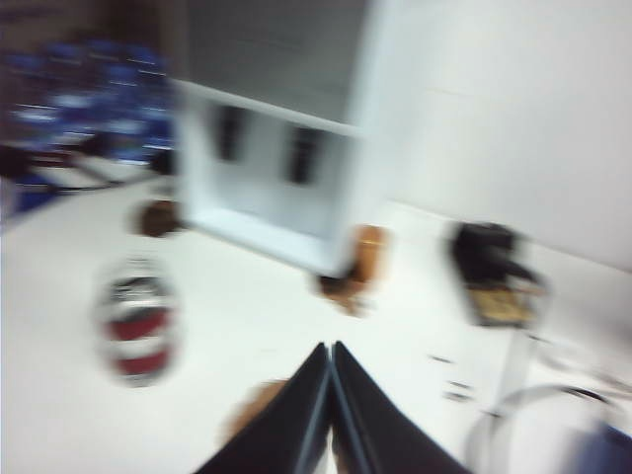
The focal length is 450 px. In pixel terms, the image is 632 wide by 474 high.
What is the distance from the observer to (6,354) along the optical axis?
470 mm

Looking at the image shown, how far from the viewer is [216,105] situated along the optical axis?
1.858 ft

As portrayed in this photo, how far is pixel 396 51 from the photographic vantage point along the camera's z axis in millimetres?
477

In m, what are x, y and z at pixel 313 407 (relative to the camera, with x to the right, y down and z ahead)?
(-0.001, 0.029, 0.077)

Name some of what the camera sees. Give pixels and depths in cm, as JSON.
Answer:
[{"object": "bottle", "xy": [138, 321], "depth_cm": 39.9}, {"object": "dispenser", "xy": [276, 206], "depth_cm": 65.4}]

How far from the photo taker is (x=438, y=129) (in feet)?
2.40

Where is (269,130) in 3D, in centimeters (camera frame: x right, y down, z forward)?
(-6.7, -13.5, 57.7)

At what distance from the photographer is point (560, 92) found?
633mm

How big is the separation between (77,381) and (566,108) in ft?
2.31

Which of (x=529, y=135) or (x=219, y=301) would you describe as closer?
(x=219, y=301)

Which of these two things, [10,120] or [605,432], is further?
[10,120]

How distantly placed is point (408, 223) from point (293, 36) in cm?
39.3

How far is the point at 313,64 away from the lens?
0.46 metres

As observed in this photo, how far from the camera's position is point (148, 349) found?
0.42m

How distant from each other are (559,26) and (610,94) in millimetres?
116

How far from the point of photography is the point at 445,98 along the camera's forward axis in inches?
27.57

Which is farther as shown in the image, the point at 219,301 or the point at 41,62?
the point at 41,62

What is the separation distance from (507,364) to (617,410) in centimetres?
12.3
